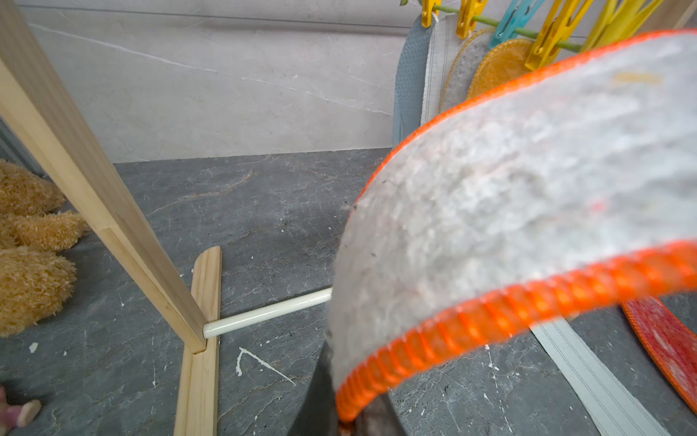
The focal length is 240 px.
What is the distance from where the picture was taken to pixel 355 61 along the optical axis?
0.481 meters

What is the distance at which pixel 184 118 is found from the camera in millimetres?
466

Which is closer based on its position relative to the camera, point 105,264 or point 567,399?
point 567,399

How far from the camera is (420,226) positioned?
0.055 m

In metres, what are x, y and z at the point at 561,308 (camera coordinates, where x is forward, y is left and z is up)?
(0.041, -0.036, -0.016)

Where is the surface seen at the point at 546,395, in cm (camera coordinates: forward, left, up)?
(24.5, -20.0, -17.6)

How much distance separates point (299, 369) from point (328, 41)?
1.590ft

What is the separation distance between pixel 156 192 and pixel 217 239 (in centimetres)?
16.3

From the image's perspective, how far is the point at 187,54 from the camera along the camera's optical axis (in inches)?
16.18

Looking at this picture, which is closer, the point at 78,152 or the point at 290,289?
the point at 78,152

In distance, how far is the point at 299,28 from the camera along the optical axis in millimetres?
427

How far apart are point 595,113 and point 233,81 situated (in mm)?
522

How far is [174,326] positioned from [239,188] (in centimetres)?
27.0

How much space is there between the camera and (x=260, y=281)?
0.312 meters

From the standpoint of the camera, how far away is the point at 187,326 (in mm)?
213

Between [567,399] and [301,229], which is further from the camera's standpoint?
[301,229]

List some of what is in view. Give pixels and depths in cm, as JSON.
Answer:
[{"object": "pale striped insole", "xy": [436, 68], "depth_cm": 28.0}, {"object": "orange-yellow insole", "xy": [497, 70], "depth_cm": 21.2}, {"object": "beige-grey felt insole", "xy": [462, 72], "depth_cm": 24.3}, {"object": "blue-grey insole", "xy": [409, 83], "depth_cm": 32.0}]

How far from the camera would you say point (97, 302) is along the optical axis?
27.8 centimetres
